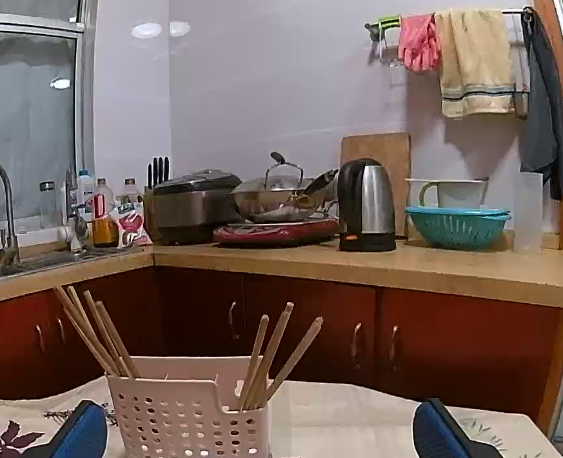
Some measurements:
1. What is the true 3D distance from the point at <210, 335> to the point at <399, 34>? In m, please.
1.16 m
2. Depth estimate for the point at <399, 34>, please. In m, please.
1.22 m
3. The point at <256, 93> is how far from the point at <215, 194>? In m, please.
0.56 m
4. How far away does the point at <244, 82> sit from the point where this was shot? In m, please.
1.67 m
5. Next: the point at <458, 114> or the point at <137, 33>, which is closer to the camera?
The point at <458, 114>
